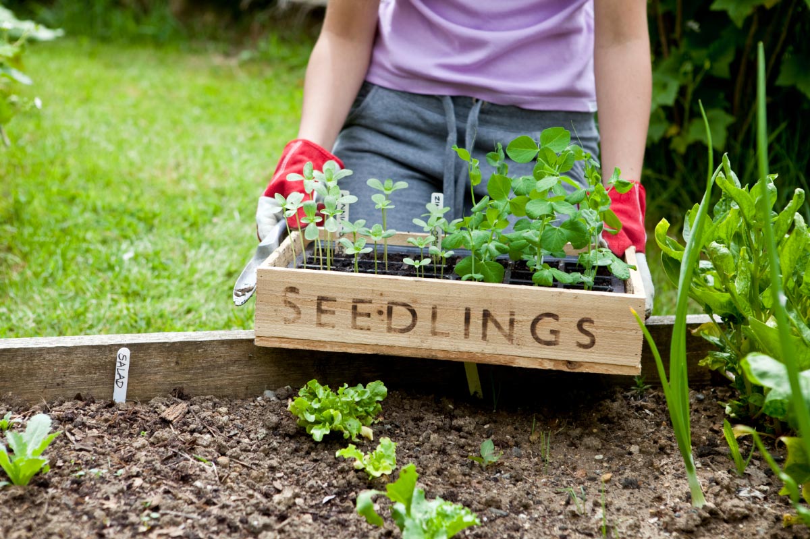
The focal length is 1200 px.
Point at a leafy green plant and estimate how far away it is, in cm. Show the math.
Pixel: (679, 345)
Edge pixels: (692, 503), (705, 115)
Apparent span = √((705 − 692)² + (503 − 115)²) = 388 px
True span ≈ 34.3 cm
Depth = focal length × true span ÷ apparent span = 1200 × 34.3 ÷ 388 = 106.1 cm
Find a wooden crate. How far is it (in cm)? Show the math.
Pixel: (446, 316)
Edge pixels: (258, 300), (640, 332)
Apparent span = √((640 − 258)² + (332 − 300)²) = 383 px
True span ≈ 38.3 cm
Depth = focal length × true span ÷ apparent span = 1200 × 38.3 ÷ 383 = 120.0 cm
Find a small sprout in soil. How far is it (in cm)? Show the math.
Pixel: (337, 409)
Edge pixels: (291, 412), (381, 406)
Apparent span = √((381 − 291)² + (412 − 406)²) = 90 px
True span ≈ 8.9 cm
Depth = focal length × true span ÷ apparent span = 1200 × 8.9 ÷ 90 = 118.7 cm
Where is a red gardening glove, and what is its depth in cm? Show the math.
Pixel: (287, 186)
Edge pixels: (256, 232), (314, 143)
Apparent span = √((314 − 256)² + (232 − 143)²) = 106 px
True span ≈ 12.4 cm
Depth = focal length × true span ÷ apparent span = 1200 × 12.4 ÷ 106 = 140.4 cm
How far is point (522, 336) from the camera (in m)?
1.191
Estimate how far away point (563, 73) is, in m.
1.583
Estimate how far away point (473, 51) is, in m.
1.581
